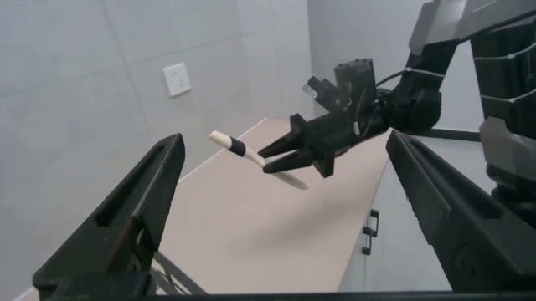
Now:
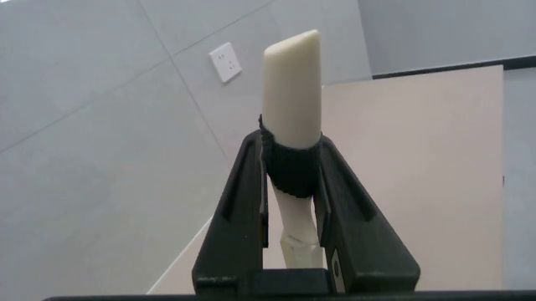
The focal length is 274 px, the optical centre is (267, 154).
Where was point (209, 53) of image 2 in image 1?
[163, 69]
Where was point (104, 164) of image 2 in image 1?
[40, 144]
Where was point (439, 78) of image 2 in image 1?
hidden
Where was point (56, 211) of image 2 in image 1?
out of view
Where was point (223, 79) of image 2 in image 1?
[171, 94]
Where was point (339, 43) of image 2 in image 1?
[287, 85]
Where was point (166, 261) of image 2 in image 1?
hidden
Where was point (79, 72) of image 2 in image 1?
[36, 60]
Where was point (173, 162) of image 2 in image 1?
[108, 156]
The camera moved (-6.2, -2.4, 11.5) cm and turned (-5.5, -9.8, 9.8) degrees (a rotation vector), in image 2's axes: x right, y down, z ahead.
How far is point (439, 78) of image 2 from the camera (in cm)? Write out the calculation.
Match in image 1: hidden, so can't triangulate
Estimated depth ≈ 92.1 cm
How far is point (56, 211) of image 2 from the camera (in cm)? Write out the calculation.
Match in image 1: out of view, so can't triangulate
Estimated depth ≈ 44.5 cm
